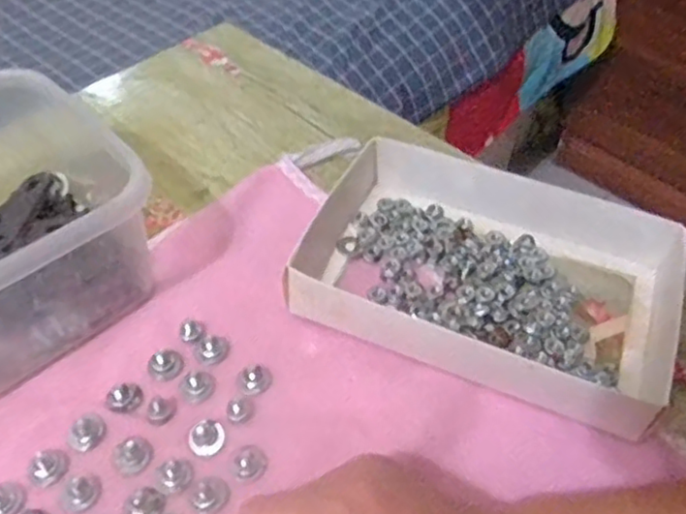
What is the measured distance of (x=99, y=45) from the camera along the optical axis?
0.798 metres

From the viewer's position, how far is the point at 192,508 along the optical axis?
1.034 feet

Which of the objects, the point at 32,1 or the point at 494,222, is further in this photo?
the point at 32,1

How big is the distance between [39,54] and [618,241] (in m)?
0.683

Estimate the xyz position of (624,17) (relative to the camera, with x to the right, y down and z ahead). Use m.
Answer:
(0.649, -0.551, 1.511)

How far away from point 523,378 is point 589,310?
97mm

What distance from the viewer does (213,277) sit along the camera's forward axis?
0.411 metres

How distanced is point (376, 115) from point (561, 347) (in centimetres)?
25.1

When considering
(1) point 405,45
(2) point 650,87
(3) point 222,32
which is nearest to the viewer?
(3) point 222,32

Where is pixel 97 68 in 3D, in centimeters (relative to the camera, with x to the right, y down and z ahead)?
(-27.6, -21.3, 75.3)

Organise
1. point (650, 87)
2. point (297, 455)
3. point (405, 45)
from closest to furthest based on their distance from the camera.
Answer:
point (297, 455), point (405, 45), point (650, 87)

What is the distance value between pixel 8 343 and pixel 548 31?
1.111 metres

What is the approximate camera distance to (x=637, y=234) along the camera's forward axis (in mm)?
411

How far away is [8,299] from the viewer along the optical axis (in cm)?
38.2

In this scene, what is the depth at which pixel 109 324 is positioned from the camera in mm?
384

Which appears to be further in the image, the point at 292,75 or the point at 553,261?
the point at 292,75

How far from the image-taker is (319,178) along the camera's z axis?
47.6cm

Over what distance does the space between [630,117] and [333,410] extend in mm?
1658

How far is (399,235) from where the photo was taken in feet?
1.414

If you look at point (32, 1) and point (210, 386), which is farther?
point (32, 1)

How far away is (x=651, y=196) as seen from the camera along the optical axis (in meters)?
1.860

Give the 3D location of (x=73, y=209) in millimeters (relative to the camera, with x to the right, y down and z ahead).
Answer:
(-176, -31, 438)

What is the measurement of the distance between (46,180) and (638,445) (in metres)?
0.396
